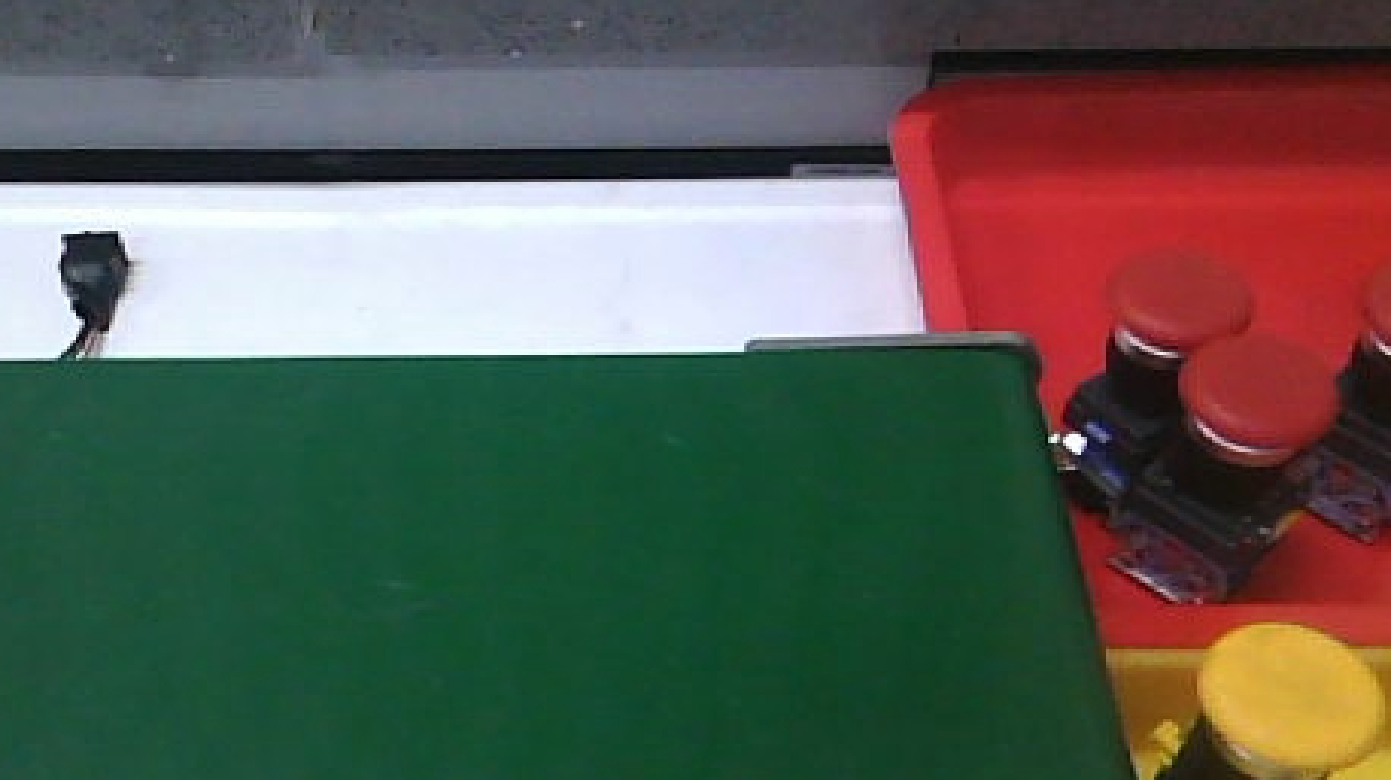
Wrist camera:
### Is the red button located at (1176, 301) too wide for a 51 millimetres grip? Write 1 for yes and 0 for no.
0

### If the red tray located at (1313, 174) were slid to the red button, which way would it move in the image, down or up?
Down

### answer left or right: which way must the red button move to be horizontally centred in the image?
Left

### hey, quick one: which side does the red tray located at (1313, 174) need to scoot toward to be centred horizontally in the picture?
Left

